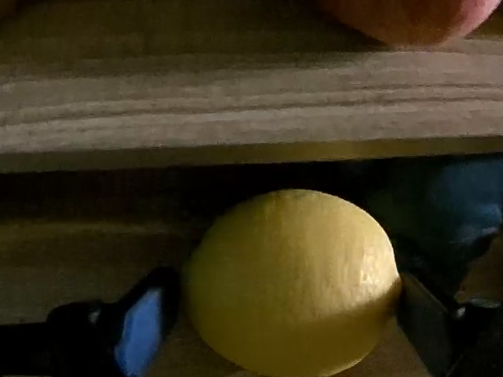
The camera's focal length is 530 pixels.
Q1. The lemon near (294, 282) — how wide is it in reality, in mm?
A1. About 54 mm, judging by the image.

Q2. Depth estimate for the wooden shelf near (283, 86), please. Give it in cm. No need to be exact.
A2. Maybe 14 cm.

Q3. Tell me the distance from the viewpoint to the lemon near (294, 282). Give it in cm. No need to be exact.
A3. It's 13 cm away.

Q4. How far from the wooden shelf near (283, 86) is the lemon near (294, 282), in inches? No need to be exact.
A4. Estimated: 2 in.

